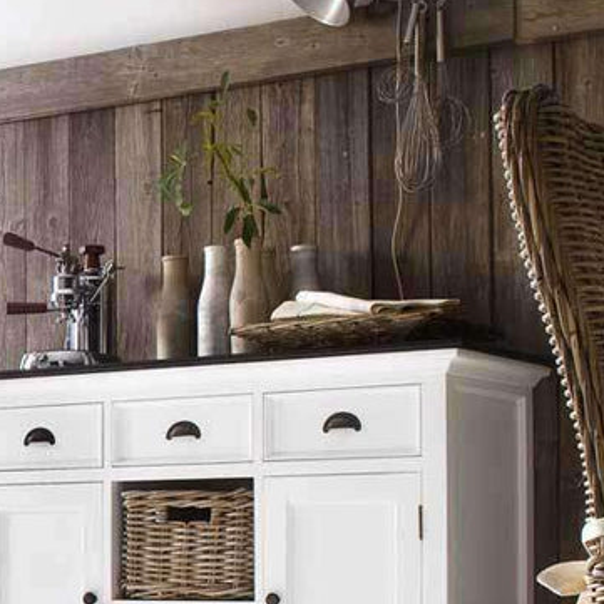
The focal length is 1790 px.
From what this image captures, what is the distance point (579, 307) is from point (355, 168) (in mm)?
2437

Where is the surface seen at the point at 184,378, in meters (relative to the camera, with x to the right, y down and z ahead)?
(-0.25, 0.17, 3.88)

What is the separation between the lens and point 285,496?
3.73 m

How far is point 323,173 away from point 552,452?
0.88 m

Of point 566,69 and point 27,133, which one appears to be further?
point 27,133

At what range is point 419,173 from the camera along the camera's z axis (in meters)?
4.13

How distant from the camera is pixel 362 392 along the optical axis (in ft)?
12.1

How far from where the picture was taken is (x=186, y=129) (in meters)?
4.51

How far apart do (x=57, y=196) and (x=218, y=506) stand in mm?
1220

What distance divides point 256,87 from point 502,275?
0.82 meters

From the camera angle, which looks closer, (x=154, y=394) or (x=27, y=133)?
(x=154, y=394)

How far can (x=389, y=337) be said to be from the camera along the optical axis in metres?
3.75

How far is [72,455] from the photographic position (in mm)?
4053

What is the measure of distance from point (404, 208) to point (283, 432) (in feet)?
2.25

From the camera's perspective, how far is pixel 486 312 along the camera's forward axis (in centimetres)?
403

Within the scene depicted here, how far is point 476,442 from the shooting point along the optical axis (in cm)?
369

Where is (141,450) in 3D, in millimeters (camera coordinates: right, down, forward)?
(-356, 330, 3958)

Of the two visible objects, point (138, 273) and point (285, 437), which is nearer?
point (285, 437)

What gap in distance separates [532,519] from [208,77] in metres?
1.37

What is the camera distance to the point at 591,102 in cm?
394

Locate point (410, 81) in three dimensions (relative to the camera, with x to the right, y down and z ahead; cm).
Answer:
(25, -51, 415)
